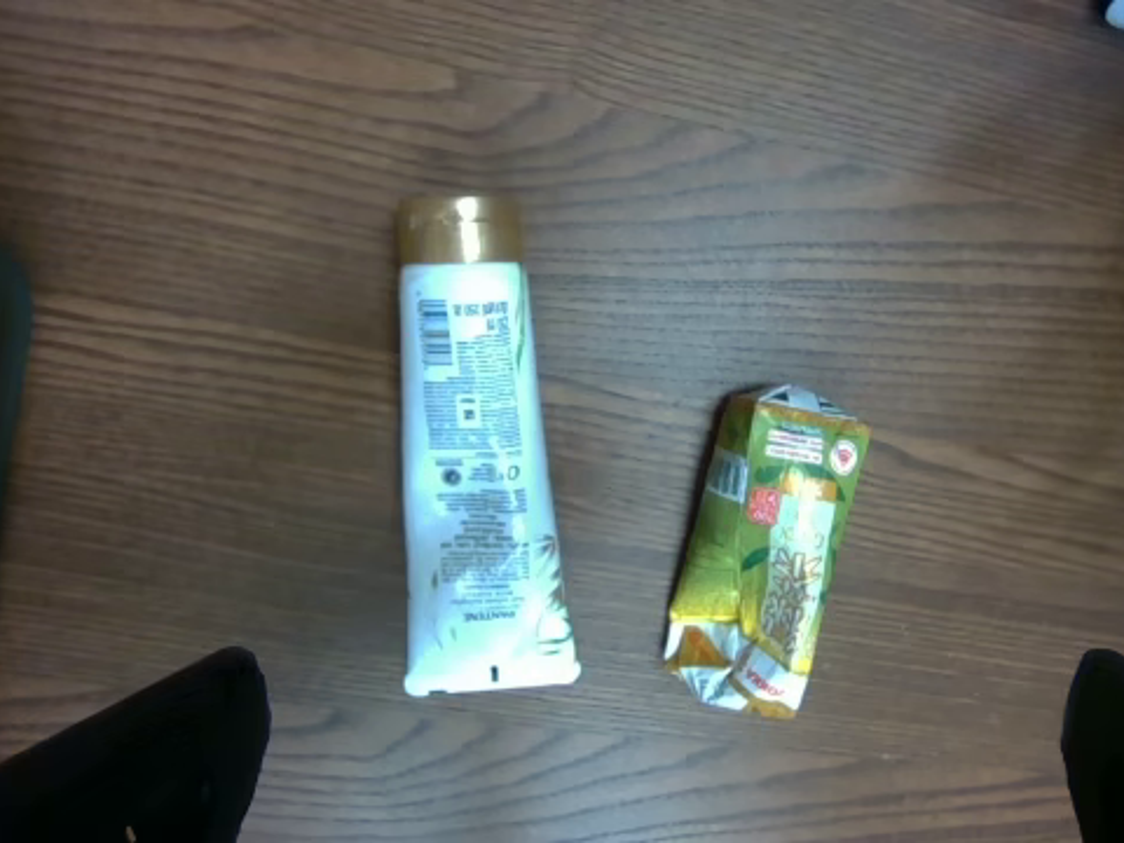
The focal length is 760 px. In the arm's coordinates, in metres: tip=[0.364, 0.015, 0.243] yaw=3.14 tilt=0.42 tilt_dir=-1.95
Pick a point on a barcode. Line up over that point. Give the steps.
Barcode: pixel (729, 467)
Spot straight below the gripper: (557, 458)
Error right in the picture ≈ 0.071 m
Error up in the picture ≈ -0.001 m
Picture right, in the arm's axes = (cos(yaw), sin(yaw)) = (cos(3.14), sin(3.14)) = (-1.000, 0.002)
Picture up, in the arm's axes = (-sin(yaw), cos(yaw)) = (-0.002, -1.000)
Move = error right · picture right + error up · picture up = 0.071 · (-1.000, 0.002) + (-0.001) · (-0.002, -1.000) = (-0.071, 0.001) m
New position = tip + move = (0.364, 0.015) + (-0.071, 0.001) = (0.293, 0.016) m
Length of the move = √((-0.071)² + 0.001²) = 0.071 m
Lined up before moving (within 0.02 m)? 0.071 ≥ 0.02, so no
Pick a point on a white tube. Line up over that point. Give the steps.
White tube: pixel (490, 624)
Spot straight below the gripper: (557, 458)
Error right in the picture ≈ -0.030 m
Error up in the picture ≈ -0.069 m
Picture right, in the arm's axes = (cos(yaw), sin(yaw)) = (cos(3.14), sin(3.14)) = (-1.000, 0.002)
Picture up, in the arm's axes = (-sin(yaw), cos(yaw)) = (-0.002, -1.000)
Move = error right · picture right + error up · picture up = -0.030 · (-1.000, 0.002) + (-0.069) · (-0.002, -1.000) = (0.030, 0.069) m
New position = tip + move = (0.364, 0.015) + (0.030, 0.069) = (0.394, 0.084) m
Length of the move = √(0.030² + 0.069²) = 0.075 m
Lined up before moving (within 0.02 m)? 0.075 ≥ 0.02, so no
